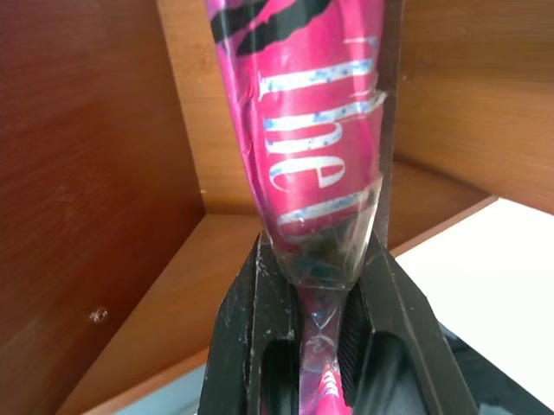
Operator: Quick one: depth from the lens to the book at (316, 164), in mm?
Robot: 59 millimetres
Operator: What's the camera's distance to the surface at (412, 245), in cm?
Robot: 22.8 centimetres
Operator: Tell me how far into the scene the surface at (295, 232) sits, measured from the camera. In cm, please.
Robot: 6.2 centimetres
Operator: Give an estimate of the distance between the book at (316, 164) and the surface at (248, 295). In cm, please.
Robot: 2.9 centimetres
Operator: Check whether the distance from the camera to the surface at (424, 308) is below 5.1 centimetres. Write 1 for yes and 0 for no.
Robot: 0
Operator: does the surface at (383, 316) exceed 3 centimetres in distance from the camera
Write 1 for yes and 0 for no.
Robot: 1
